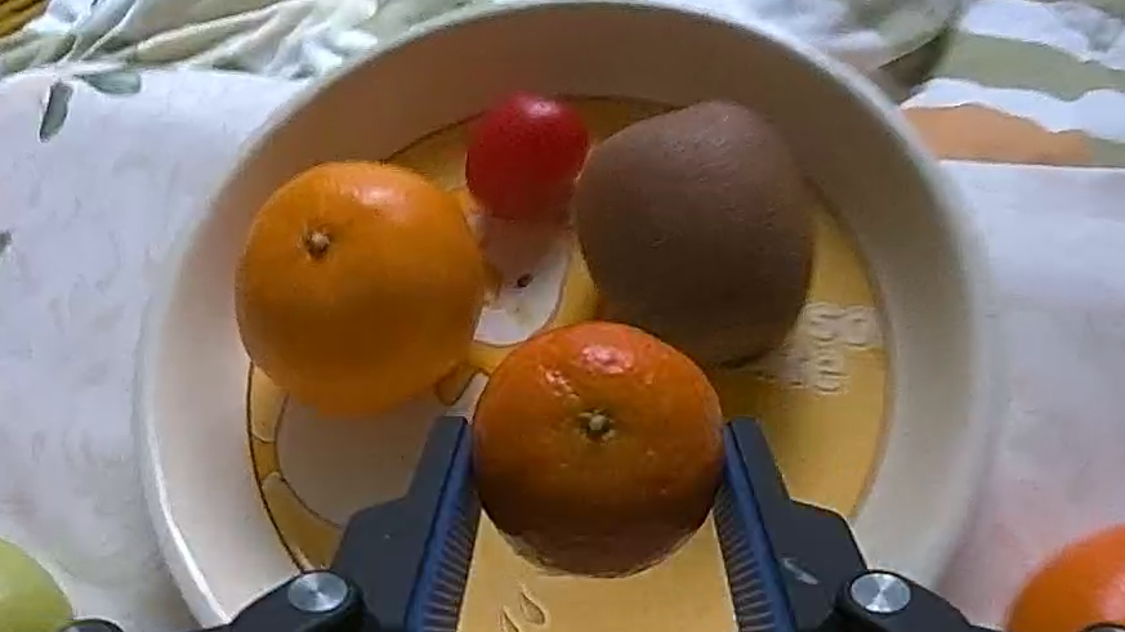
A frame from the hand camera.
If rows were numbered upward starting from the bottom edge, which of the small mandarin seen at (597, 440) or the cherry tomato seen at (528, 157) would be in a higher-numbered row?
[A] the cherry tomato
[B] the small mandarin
A
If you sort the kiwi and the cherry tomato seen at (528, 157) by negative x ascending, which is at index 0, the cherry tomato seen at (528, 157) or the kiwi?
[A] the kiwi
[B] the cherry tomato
A
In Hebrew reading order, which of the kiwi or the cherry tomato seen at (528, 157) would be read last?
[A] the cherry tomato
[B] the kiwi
A
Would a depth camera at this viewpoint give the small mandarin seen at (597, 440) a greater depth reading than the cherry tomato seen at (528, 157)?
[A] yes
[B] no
B
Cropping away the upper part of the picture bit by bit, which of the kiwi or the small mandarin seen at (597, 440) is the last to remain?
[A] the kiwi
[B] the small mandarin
B
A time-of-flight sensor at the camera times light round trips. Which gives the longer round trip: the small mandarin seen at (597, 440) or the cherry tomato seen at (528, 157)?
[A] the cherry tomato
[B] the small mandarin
A
